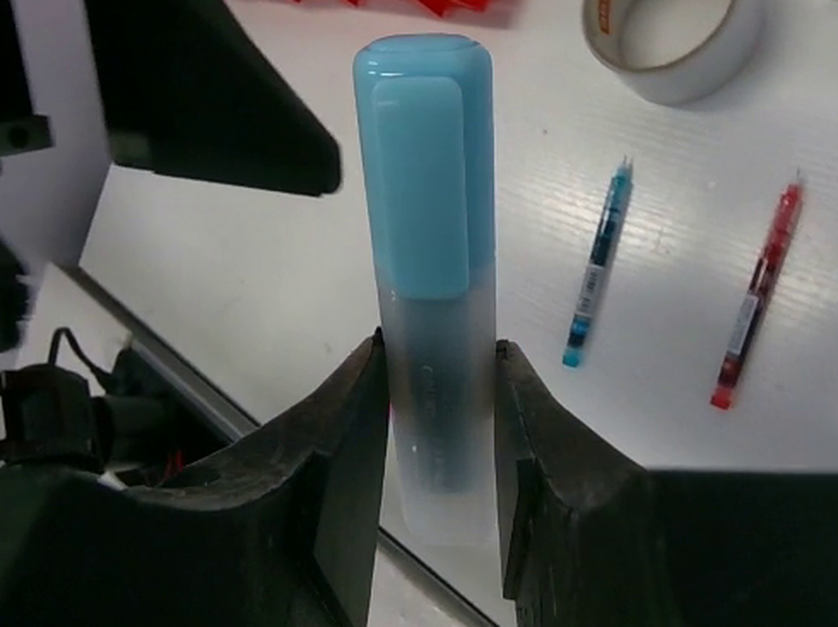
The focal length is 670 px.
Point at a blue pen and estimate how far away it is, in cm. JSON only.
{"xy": [618, 195], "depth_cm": 37.9}
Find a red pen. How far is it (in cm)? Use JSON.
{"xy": [782, 229], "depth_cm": 32.7}
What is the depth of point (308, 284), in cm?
51.7
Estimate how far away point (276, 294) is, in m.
0.54
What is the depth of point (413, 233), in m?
0.12
